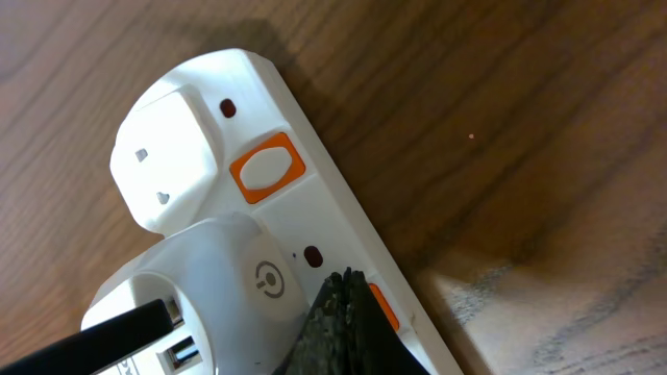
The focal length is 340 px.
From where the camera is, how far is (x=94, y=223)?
184 millimetres

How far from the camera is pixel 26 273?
219 mm

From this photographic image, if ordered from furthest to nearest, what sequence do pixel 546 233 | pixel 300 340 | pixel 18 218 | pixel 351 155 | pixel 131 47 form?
pixel 18 218, pixel 131 47, pixel 351 155, pixel 546 233, pixel 300 340

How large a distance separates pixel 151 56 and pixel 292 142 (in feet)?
0.32

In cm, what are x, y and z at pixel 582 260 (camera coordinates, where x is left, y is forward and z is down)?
(-7.2, 9.5, 2.1)

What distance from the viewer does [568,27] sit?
9.1 centimetres

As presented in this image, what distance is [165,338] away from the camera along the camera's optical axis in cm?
8.0

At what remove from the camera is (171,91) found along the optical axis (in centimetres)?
11.5

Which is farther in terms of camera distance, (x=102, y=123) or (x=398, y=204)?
(x=102, y=123)

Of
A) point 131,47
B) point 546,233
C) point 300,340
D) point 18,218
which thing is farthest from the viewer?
point 18,218

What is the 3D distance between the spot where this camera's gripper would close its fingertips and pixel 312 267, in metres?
0.02

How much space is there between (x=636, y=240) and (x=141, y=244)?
196mm

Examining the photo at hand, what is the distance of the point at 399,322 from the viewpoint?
101 mm

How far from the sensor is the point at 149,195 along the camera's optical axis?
0.400 feet

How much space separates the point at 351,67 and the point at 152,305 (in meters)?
0.09

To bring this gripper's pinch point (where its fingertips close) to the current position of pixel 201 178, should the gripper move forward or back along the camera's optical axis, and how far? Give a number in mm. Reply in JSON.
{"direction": "forward", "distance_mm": 17}

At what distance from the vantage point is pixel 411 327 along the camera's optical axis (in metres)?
0.10

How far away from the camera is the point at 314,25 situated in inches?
4.78

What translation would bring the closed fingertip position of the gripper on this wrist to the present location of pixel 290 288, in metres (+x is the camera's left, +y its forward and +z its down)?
(0.011, 0.001, -0.006)

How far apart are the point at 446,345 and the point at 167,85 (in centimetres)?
13.0

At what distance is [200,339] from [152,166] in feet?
0.23

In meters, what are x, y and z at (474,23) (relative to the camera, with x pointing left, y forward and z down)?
(-0.043, 0.100, -0.049)

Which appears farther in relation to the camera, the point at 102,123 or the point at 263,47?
the point at 102,123

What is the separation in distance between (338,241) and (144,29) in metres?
0.14

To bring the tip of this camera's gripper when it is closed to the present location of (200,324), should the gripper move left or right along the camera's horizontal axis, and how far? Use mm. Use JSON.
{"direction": "left", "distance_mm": 29}

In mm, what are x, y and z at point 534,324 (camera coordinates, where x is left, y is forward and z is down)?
(-62, 101, 42)

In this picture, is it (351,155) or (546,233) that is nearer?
(546,233)
